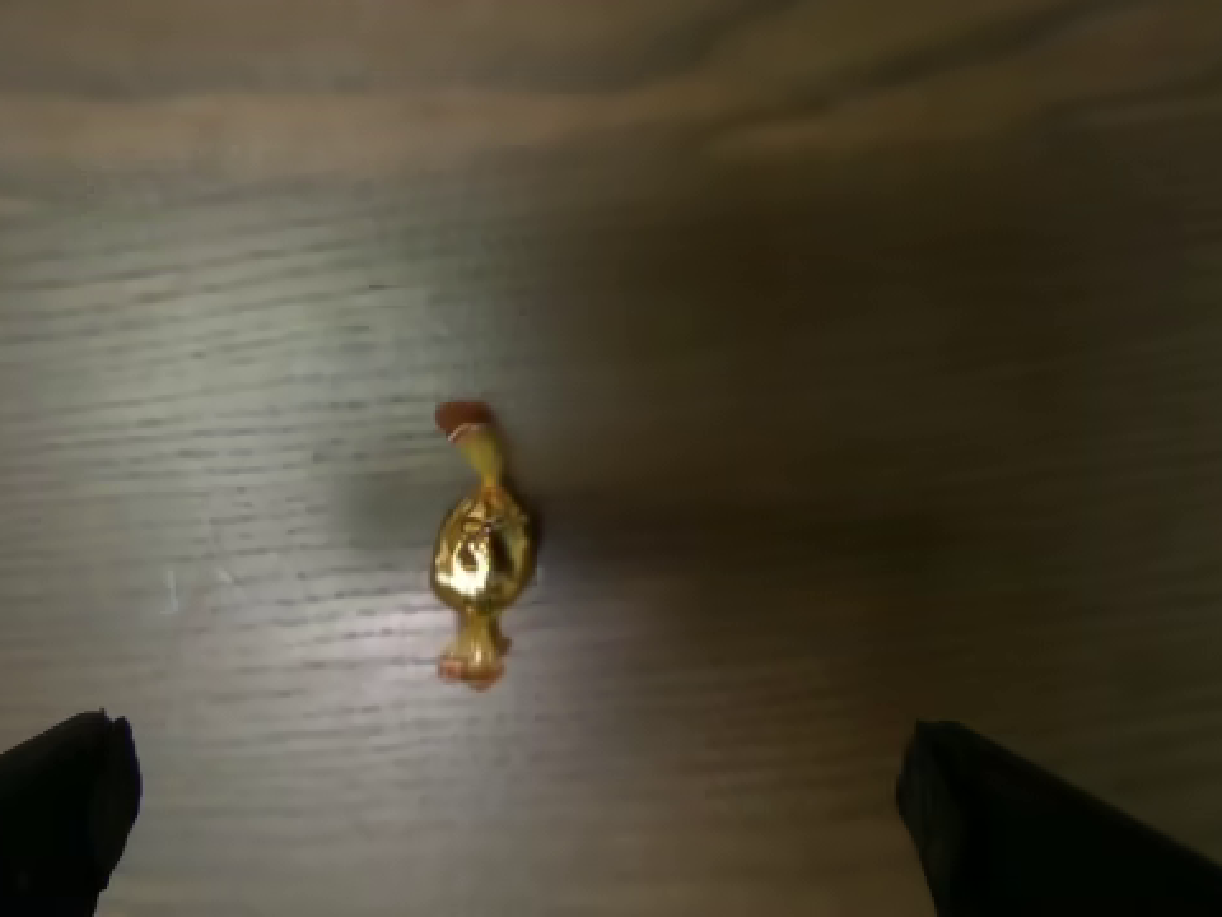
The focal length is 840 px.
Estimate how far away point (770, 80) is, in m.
0.173
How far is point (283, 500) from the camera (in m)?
0.183
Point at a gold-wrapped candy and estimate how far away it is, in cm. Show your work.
Location: (484, 559)
Edges: (478, 689), (487, 411)
Size in pixels = √((487 − 478)² + (689 − 411)²) = 278 px
Physical size ≈ 6.2 cm
Distance = focal length × physical size / size in pixels = 840 × 6.2 / 278 = 18.7 cm
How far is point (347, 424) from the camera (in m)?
0.181
